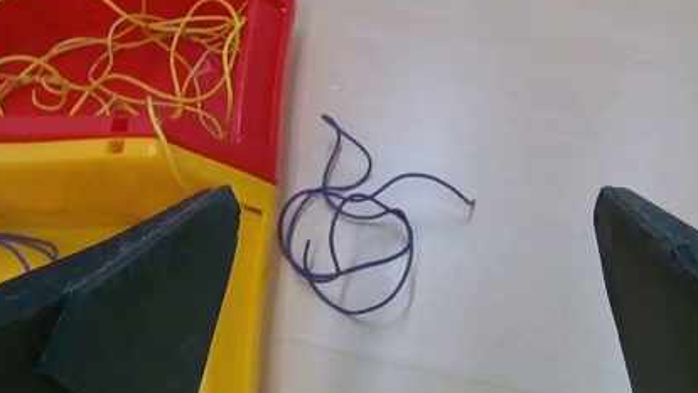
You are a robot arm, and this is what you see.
Please estimate how far the yellow bin at x=63, y=193 lies ahead of the gripper tips along its pointing axis. Tell me briefly.
The gripper's remaining advance to be level with the yellow bin at x=63, y=193 is 79 mm.
Say whether the yellow bin at x=63, y=193 is left of the gripper. True or false?
true
